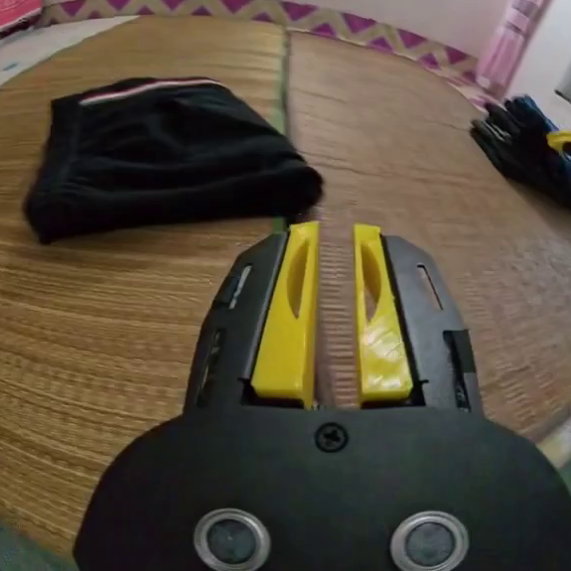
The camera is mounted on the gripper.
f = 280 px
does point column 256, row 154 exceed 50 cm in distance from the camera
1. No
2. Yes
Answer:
1
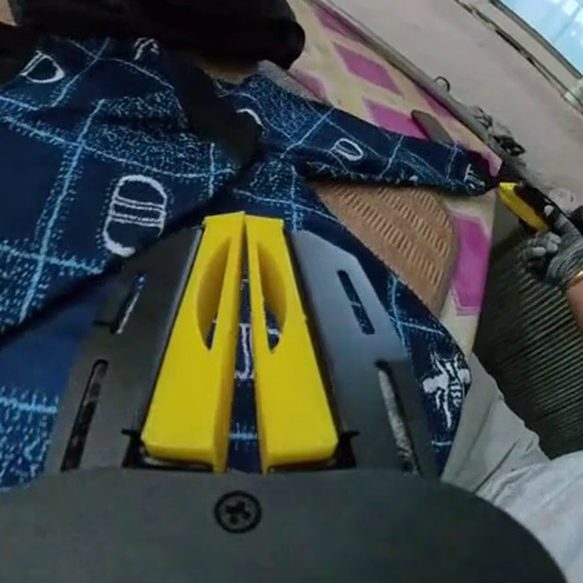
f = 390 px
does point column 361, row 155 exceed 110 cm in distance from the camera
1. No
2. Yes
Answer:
1
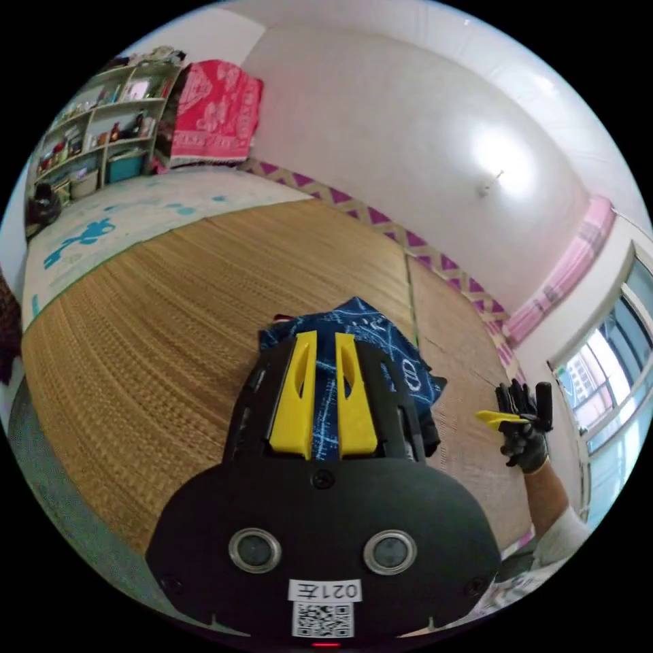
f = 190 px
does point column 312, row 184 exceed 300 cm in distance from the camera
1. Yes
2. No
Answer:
2
